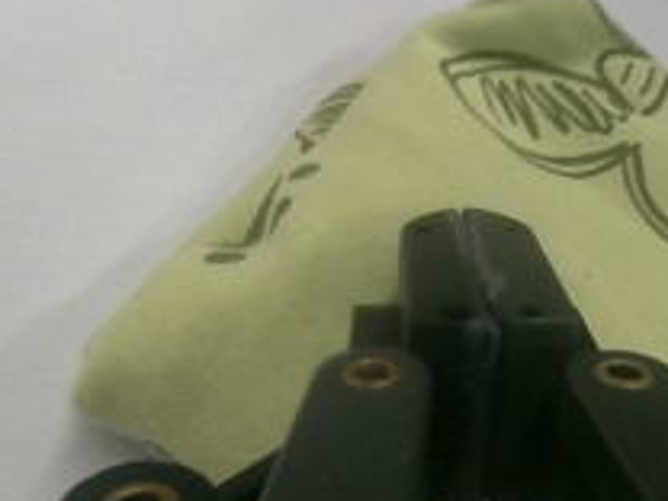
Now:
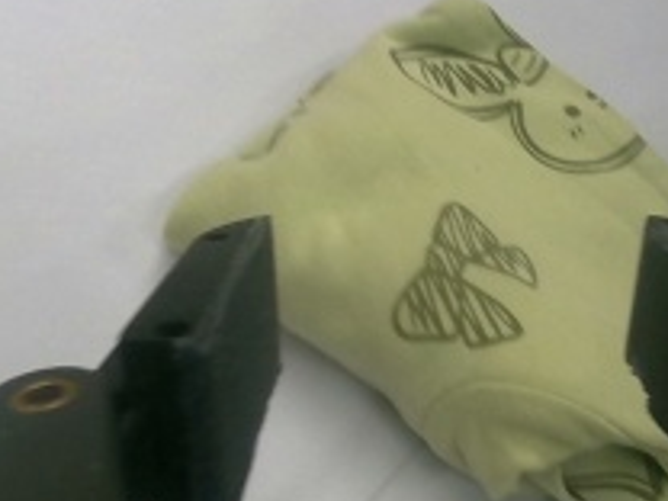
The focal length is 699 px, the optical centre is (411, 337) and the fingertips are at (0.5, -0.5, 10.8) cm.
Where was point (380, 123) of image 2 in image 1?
[433, 187]
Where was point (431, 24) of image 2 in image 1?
[498, 18]
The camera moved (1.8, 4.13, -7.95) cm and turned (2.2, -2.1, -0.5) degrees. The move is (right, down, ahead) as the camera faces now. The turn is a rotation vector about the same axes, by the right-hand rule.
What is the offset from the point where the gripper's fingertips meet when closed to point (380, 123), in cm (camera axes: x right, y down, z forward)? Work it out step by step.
Match in image 1: (433, 187)
Lens distortion: small
Without the rotation = (433, 187) rotated by (-2.2, 2.1, 0.5) degrees = (460, 215)
Parallax in y = 215 - 123 = 92 px
Pixels from centre = 215 - 337 = -122 px
Depth = (focal length * move down - pixels from centre * move ahead) / parallax = (699 * 4.13 - (-122) * (-7.95)) / 92 = (2886.87 - 969.9) / 92 = 1916.97 / 92 = 20.8 cm
Right of the camera = (x - centre x) * depth / focal length = (380 - 411) * 20.8 / 699 = -0.9 cm
Down from the camera = (y - centre y) * depth / focal length = (123 - 337) * 20.8 / 699 = -6.4 cm
From the fingertips = (right, down, depth) - fingertips = (-0.9, -6.4, 20.8) - (0.5, -0.5, 10.8) = (-1.4, -5.9, 10.0) cm
Would closing now pinch that exact spot? no
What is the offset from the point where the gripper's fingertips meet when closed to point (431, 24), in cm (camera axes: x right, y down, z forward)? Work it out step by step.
Match in image 1: (498, 18)
Lens distortion: small
Without the rotation = (498, 18) rotated by (-2.2, 2.1, 0.5) degrees = (525, 49)
Parallax in x = 525 - 431 = 94 px
Pixels from centre = 525 - 411 = 114 px
Depth = (focal length * move right - pixels from centre * move ahead) / parallax = (699 * 1.8 - 114 * (-7.95)) / 94 = (1258.2 - (-906.3)) / 94 = 2164.5 / 94 = 23.0 cm
Right of the camera = (x - centre x) * depth / focal length = (431 - 411) * 23.0 / 699 = 0.7 cm
Down from the camera = (y - centre y) * depth / focal length = (24 - 337) * 23.0 / 699 = -10.3 cm
From the fingertips = (right, down, depth) - fingertips = (0.7, -10.3, 23.0) - (0.5, -0.5, 10.8) = (0.2, -9.8, 12.2) cm
Would closing now pinch that exact spot? no
